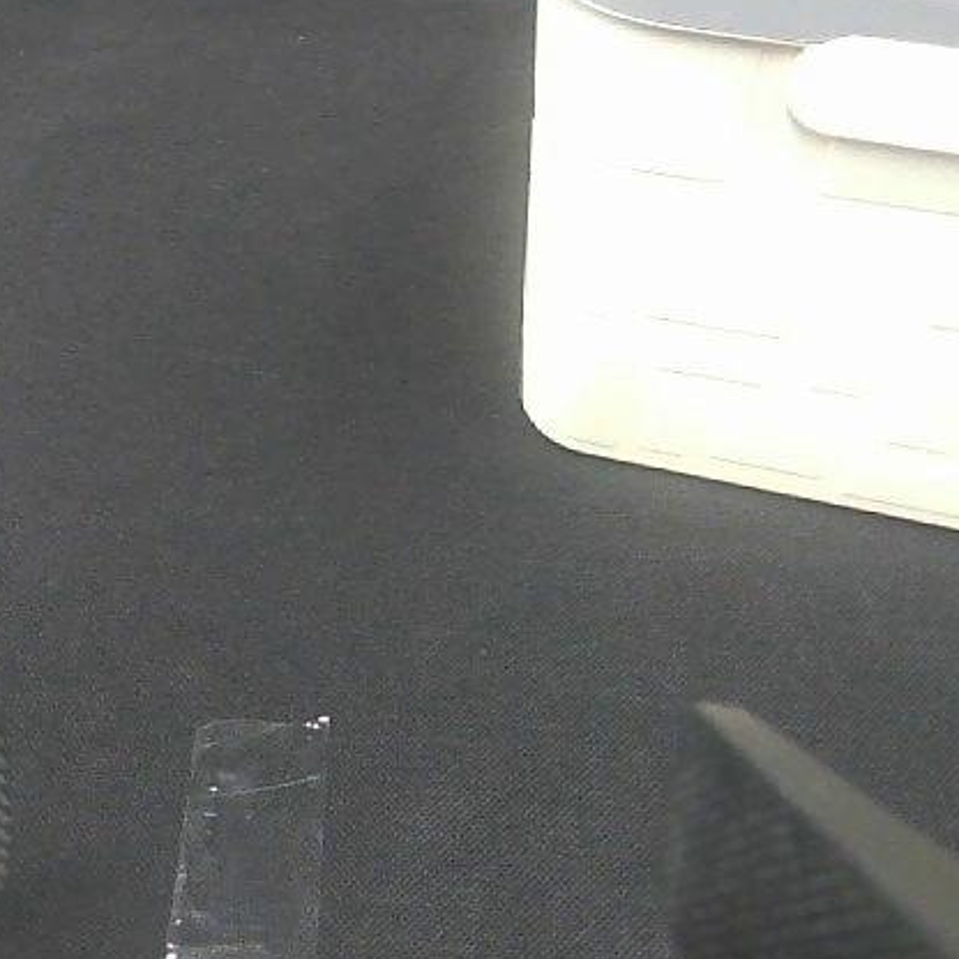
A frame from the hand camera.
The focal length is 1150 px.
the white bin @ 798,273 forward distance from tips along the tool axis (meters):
0.255
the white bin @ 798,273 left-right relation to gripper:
right
